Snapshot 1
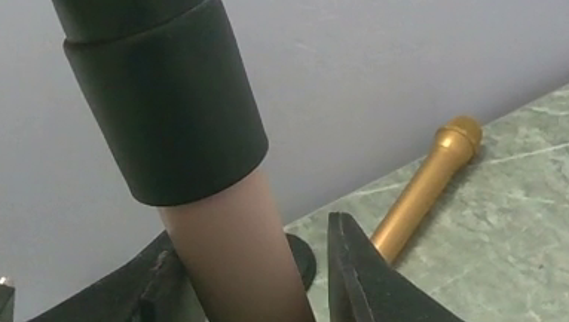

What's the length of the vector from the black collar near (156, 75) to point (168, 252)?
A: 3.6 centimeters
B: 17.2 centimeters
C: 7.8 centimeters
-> A: 3.6 centimeters
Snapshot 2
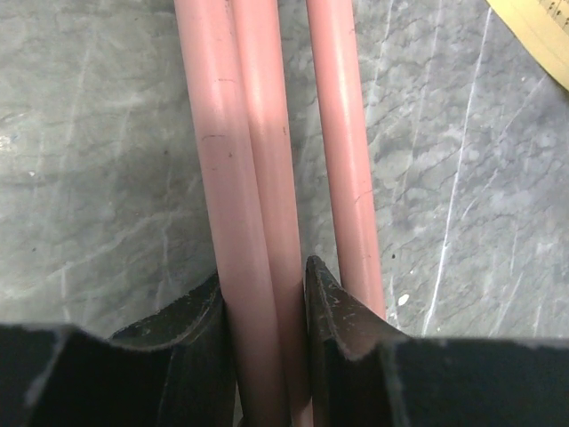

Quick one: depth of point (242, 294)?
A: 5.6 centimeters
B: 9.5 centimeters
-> B: 9.5 centimeters
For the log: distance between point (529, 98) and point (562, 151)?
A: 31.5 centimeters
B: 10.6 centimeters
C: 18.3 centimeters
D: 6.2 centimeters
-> D: 6.2 centimeters
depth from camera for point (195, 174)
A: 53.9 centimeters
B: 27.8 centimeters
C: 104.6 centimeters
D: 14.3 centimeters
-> D: 14.3 centimeters
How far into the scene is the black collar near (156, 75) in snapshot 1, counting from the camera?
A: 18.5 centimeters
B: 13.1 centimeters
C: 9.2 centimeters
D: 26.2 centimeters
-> C: 9.2 centimeters
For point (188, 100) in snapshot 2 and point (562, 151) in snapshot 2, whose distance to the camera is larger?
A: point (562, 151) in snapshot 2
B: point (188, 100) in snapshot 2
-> A: point (562, 151) in snapshot 2
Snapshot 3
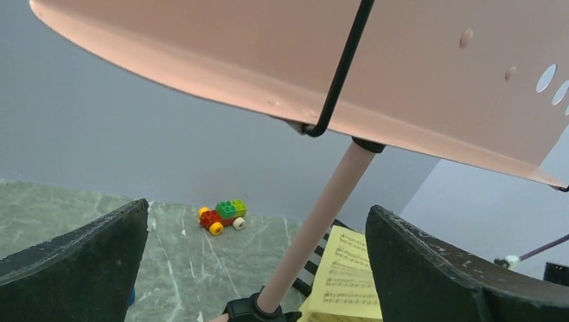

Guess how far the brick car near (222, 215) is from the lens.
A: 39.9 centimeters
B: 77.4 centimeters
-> B: 77.4 centimeters
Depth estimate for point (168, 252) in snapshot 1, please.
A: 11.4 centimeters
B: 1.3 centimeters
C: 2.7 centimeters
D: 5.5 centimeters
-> A: 11.4 centimeters
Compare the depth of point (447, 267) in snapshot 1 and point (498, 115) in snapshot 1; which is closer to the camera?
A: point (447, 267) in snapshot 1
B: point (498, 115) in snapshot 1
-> A: point (447, 267) in snapshot 1
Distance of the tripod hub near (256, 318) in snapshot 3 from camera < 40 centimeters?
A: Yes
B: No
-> A: Yes
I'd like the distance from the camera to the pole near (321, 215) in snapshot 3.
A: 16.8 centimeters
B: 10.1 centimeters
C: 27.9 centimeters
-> C: 27.9 centimeters
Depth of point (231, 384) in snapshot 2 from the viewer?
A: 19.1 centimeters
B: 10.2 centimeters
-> B: 10.2 centimeters
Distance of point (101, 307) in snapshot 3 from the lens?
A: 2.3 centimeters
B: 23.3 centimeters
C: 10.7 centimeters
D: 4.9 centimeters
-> C: 10.7 centimeters
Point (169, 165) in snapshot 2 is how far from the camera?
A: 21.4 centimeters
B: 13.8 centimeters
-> B: 13.8 centimeters
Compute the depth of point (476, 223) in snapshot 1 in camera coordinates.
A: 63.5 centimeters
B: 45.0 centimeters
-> A: 63.5 centimeters
